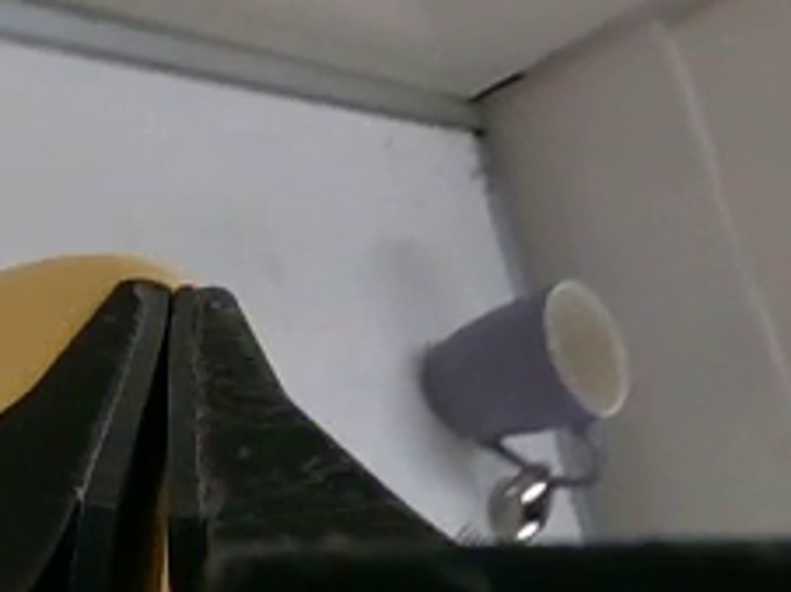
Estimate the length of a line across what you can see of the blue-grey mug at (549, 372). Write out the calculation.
Physical span ≈ 10.7 cm
Endpoints: (453, 333), (621, 402)
Span in the image = sqrt((621 - 453)^2 + (402 - 333)^2) = 182 px
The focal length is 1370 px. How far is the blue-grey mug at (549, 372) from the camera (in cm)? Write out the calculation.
Depth = focal length * physical span / span in the image = 1370 * 10.7 / 182 = 80.5 cm
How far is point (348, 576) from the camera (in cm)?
3.3
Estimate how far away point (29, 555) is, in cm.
7.5
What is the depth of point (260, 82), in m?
0.85
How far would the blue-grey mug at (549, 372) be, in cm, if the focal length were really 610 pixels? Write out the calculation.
Depth = focal length * physical span / span in the image = 610 * 10.7 / 182 = 35.9 cm
